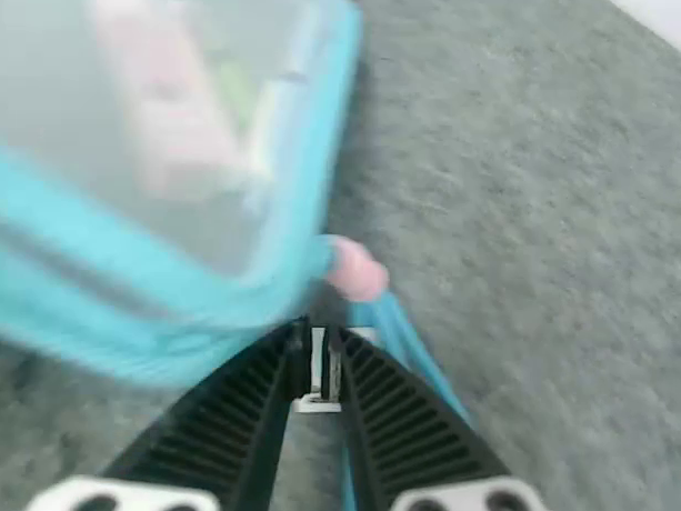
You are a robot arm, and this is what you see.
When the spot at (159, 127) and the spot at (658, 153) are compared by camera distance, the farther is the spot at (658, 153).
Looking through the camera, the spot at (219, 33) is about 0.214 m away.
The camera sees the spot at (614, 42) at a depth of 0.287 m.
Between the spot at (180, 430) and the spot at (399, 49), the more distant from the lens is the spot at (399, 49).
From the look of it, the spot at (200, 72) is 0.201 m from the camera.
distance from the spot at (159, 127) to the spot at (614, 42) is roughly 0.260 m
